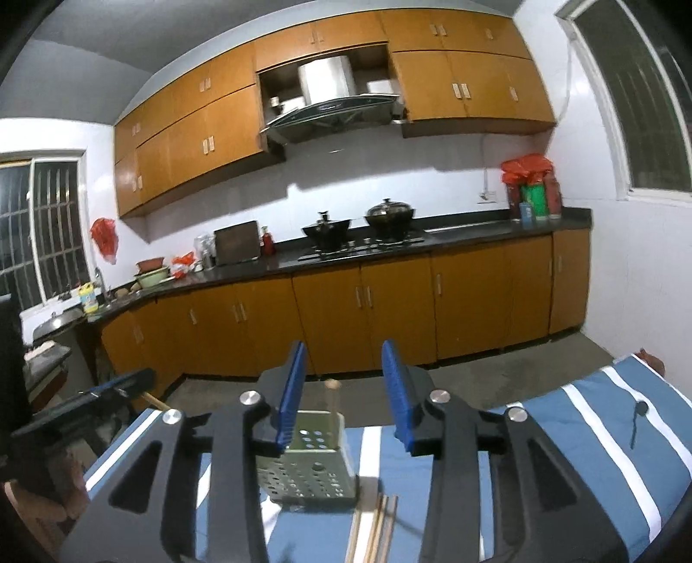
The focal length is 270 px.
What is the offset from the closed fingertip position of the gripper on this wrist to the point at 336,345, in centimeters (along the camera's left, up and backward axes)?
(4.8, -33.2, -140.6)

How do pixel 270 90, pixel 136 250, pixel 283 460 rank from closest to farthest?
pixel 283 460
pixel 270 90
pixel 136 250

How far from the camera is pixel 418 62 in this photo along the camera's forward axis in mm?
1202

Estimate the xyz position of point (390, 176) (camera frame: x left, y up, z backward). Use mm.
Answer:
(-329, 759, -1773)

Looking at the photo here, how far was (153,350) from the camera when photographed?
1513 mm

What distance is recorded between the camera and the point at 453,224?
5.862 ft

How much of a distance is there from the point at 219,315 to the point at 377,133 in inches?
65.66

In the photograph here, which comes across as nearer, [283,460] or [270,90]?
[283,460]

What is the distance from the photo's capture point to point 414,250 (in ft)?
4.386

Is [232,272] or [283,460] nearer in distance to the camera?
[283,460]

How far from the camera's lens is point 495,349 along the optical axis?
148.5 cm

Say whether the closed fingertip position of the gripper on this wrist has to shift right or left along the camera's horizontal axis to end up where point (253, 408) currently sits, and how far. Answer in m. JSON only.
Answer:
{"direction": "left", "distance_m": 0.031}

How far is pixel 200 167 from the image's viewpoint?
5.062ft

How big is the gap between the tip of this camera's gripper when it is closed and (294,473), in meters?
0.225

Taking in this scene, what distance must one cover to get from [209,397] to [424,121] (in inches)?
90.54

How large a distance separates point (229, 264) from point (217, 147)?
912 mm

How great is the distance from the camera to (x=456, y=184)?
1.721 metres

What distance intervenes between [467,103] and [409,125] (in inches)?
16.48

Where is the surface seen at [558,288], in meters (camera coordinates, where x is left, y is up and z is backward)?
(-1.336, -0.035, -1.259)

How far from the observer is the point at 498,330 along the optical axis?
1.391 m

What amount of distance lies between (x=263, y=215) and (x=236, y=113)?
82.8cm

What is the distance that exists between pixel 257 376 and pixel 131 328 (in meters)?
0.971

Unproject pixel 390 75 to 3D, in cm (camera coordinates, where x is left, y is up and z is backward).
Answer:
(-32.9, 147.7, -145.6)

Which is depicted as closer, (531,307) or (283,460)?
(283,460)

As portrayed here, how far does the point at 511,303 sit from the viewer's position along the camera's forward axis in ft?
4.380

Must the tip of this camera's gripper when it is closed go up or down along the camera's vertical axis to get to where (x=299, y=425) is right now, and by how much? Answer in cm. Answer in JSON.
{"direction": "down", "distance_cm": 13.8}

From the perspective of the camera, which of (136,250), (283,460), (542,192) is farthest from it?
(136,250)
